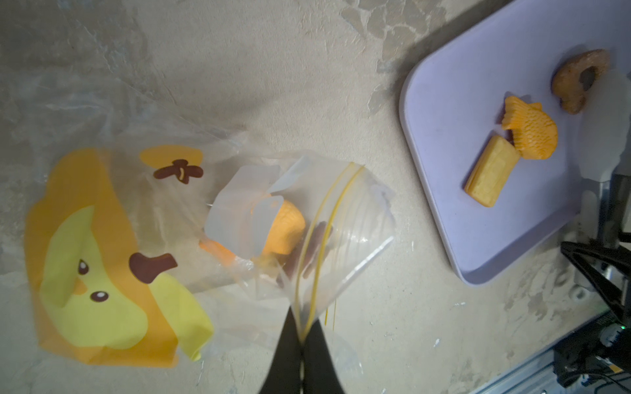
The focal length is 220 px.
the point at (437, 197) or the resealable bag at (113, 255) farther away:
the point at (437, 197)
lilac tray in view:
true
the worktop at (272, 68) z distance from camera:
0.15 meters
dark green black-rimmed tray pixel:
not visible
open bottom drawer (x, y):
can't see any open bottom drawer
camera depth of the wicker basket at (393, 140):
not found
